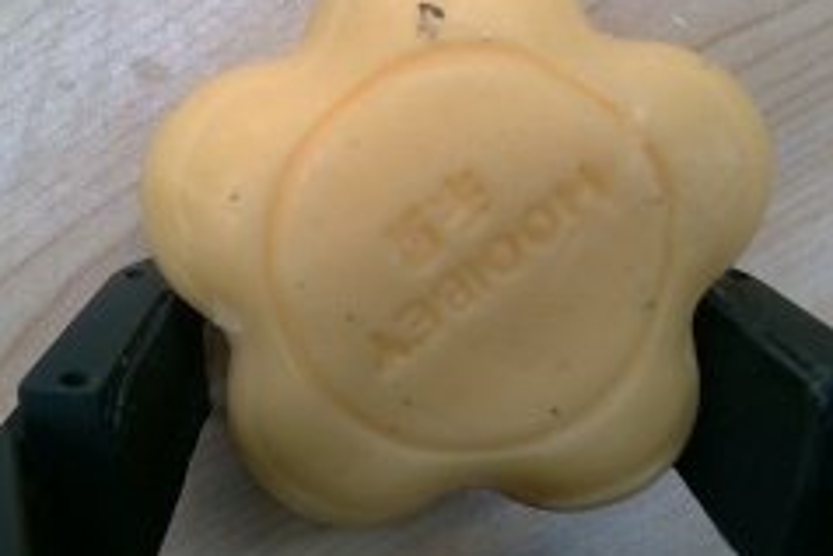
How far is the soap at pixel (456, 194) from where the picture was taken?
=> 6.0 cm.
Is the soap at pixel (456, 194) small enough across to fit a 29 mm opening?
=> No.
